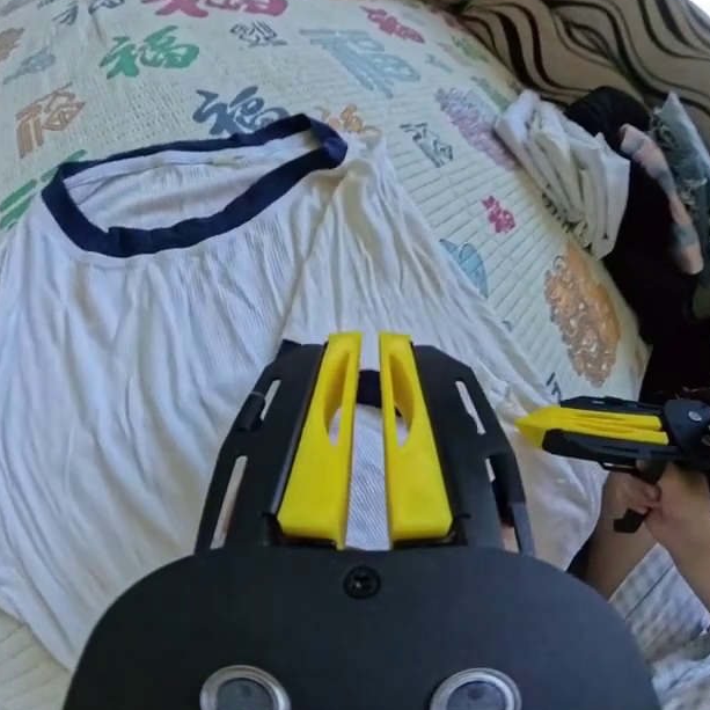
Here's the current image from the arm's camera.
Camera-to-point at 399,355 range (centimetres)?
10.8 cm
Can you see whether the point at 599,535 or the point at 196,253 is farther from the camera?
The point at 599,535
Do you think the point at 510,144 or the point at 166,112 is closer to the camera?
The point at 166,112
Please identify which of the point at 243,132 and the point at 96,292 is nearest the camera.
The point at 96,292
